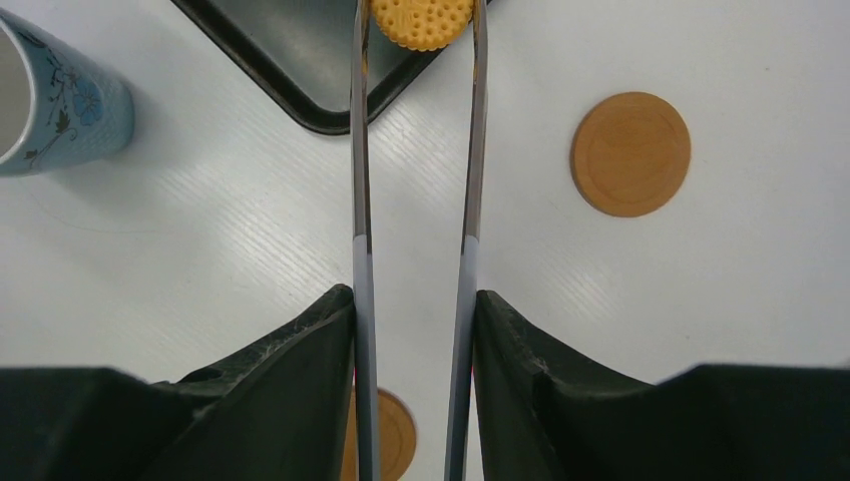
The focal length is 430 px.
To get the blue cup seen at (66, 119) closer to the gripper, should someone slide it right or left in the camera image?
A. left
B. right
B. right
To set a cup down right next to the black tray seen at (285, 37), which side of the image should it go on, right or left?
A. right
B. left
B. left
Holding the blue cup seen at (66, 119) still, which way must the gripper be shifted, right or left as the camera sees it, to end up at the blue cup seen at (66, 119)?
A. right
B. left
B. left
